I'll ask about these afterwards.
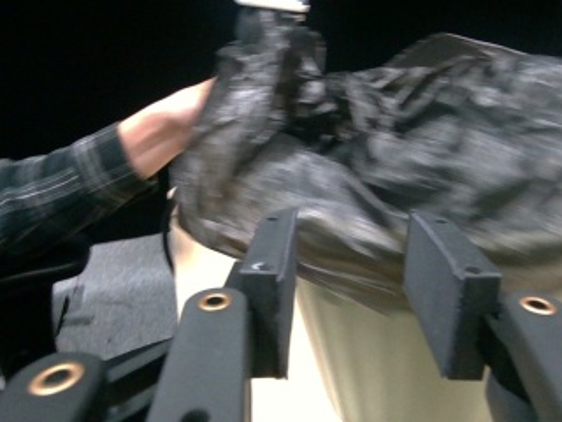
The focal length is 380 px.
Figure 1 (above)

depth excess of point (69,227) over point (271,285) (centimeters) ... 38.3
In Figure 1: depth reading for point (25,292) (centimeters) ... 46.9
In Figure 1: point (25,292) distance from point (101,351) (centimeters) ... 88.0
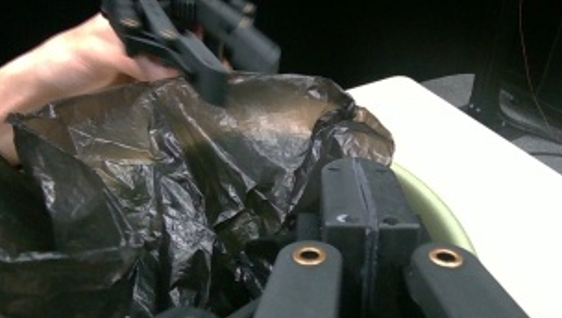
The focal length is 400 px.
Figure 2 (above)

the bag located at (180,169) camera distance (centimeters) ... 19.3
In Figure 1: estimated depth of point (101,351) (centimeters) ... 123.7
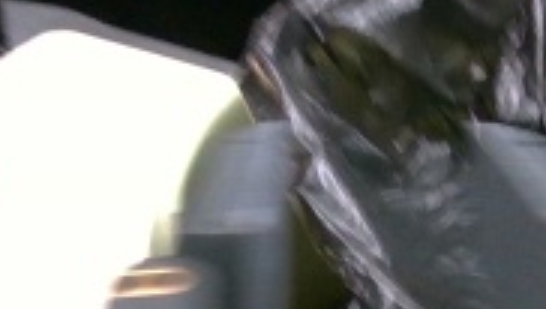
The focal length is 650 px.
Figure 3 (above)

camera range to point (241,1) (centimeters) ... 153.6
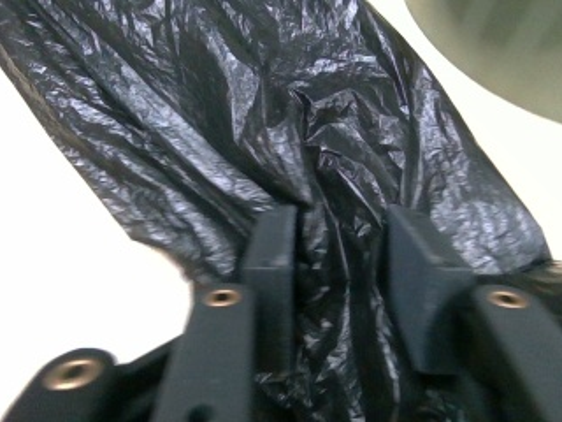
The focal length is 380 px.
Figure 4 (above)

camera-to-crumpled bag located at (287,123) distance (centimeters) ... 12.2
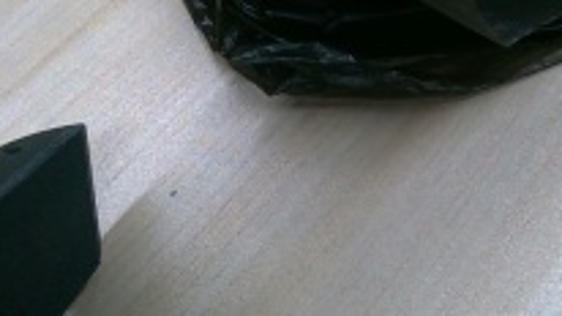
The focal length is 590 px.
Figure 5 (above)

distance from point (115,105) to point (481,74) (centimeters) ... 6.9
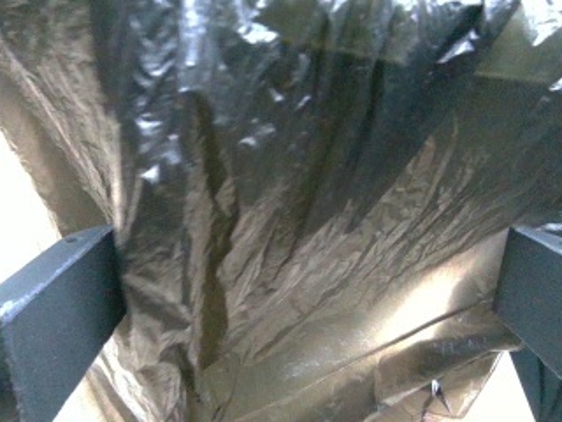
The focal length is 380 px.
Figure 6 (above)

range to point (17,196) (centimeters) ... 29.6
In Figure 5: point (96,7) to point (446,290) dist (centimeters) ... 8.8
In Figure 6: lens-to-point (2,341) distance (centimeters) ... 5.2
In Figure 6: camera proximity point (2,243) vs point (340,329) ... point (340,329)
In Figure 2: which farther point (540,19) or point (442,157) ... point (540,19)
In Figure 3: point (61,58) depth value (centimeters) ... 61.3
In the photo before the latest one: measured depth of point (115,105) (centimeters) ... 11.4
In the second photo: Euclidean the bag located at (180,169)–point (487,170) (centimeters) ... 43.2
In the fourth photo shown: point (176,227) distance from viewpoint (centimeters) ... 10.1
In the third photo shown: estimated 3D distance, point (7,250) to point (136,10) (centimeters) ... 133.1
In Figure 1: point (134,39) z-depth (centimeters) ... 109.6
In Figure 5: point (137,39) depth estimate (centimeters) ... 12.0
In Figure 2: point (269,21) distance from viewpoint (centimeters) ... 121.7
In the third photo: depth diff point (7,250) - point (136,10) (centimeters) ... -124.9
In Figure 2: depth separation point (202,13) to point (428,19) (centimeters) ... 111.4
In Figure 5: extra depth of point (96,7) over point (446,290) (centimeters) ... 2.5
